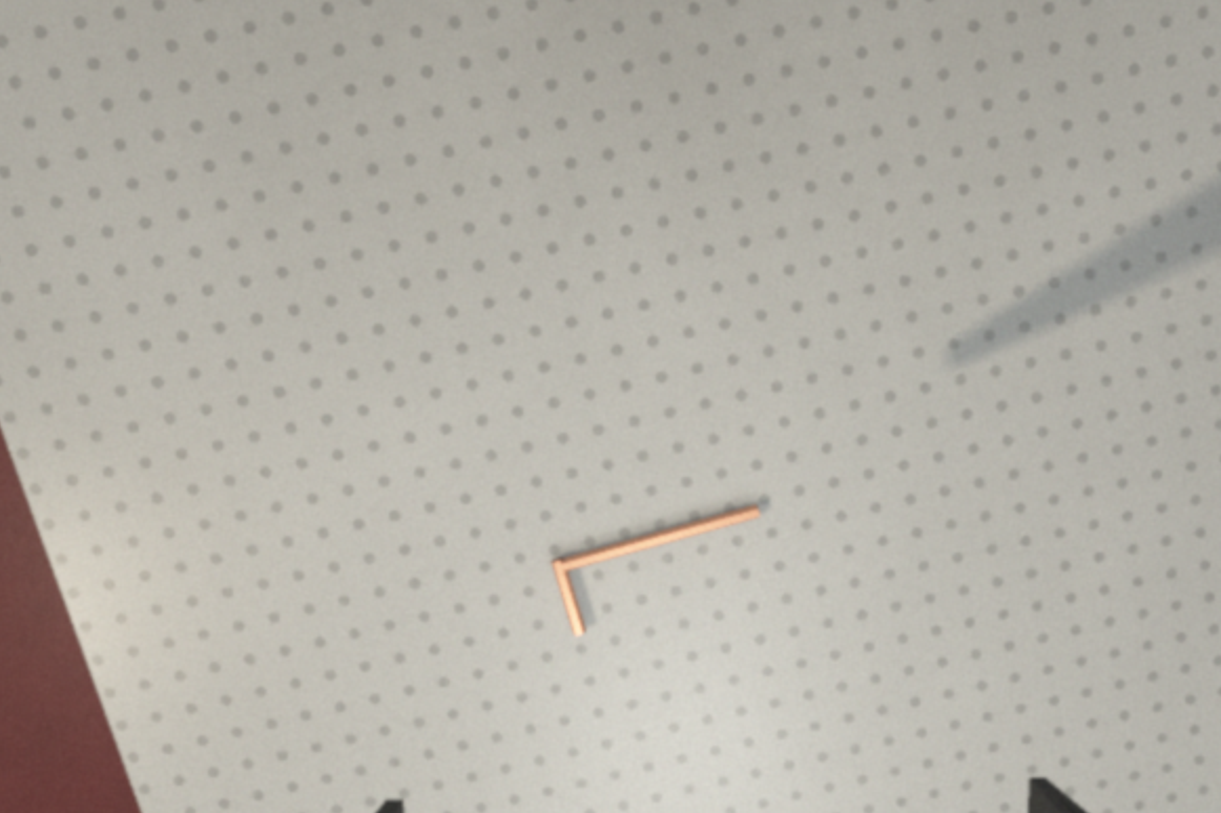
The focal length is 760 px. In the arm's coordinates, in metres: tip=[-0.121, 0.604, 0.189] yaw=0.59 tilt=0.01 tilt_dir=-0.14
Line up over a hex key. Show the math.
Hex key: pixel (633, 547)
Spot straight below the gripper: (679, 564)
Error right in the image ≈ -0.013 m
Error up in the image ≈ 0.006 m
Image right, in the arm's axes = (cos(yaw), sin(yaw)) = (cos(0.59), sin(0.59)) = (0.831, 0.556)
Image up, in the arm's axes = (-sin(yaw), cos(yaw)) = (-0.556, 0.831)
Move = error right · image right + error up · image up = -0.013 · (0.831, 0.556) + 0.006 · (-0.556, 0.831) = (-0.014, -0.002) m
Goal = tip + move = (-0.121, 0.604) + (-0.014, -0.002) = (-0.135, 0.602) m
Length of the move = √((-0.014)² + (-0.002)²) = 0.014 m
Lined up before the move (within 0.02 m)? 0.014 < 0.02, so yes
